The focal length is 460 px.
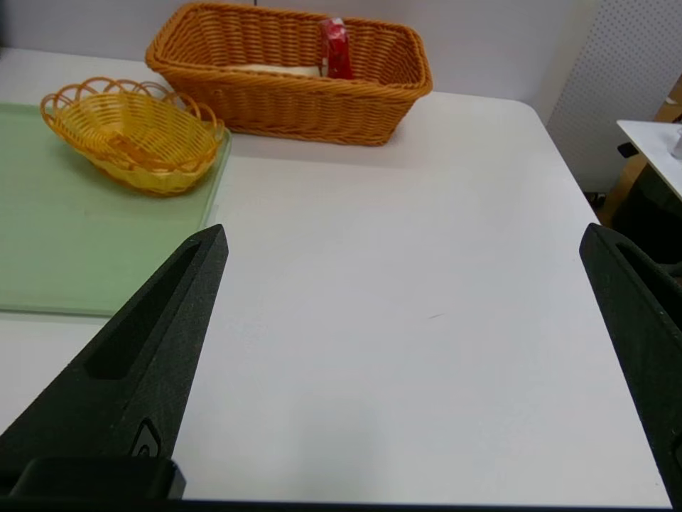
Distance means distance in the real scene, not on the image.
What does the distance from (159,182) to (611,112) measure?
58.73 inches

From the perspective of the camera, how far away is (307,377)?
31.8cm

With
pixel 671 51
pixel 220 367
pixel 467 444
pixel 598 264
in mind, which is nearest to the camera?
pixel 598 264

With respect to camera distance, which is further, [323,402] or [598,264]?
[323,402]

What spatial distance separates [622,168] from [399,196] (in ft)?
4.835

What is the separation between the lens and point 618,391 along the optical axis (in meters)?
0.330

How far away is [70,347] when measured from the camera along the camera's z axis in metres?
0.321

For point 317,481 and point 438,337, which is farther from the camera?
point 438,337

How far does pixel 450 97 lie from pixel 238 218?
39.4 cm

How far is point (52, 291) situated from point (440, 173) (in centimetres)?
38.6

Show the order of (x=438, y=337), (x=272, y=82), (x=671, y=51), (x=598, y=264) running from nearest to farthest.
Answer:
1. (x=598, y=264)
2. (x=438, y=337)
3. (x=272, y=82)
4. (x=671, y=51)

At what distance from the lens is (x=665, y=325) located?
85mm

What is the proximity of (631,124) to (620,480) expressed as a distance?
1.212 metres

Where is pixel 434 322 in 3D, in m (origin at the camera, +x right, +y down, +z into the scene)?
(0.074, 0.053, 0.362)

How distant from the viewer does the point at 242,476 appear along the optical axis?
0.879 ft

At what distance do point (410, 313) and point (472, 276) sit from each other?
7.7 cm

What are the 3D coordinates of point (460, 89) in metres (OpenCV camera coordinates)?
(0.172, -0.239, 0.658)

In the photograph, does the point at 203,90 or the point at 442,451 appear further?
the point at 203,90

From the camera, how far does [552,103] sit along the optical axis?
0.694 meters

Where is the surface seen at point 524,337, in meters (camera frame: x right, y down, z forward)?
(0.146, 0.065, 0.359)

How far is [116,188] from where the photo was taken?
1.464 feet

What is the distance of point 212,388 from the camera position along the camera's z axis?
307 mm

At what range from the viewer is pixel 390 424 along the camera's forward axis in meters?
0.298
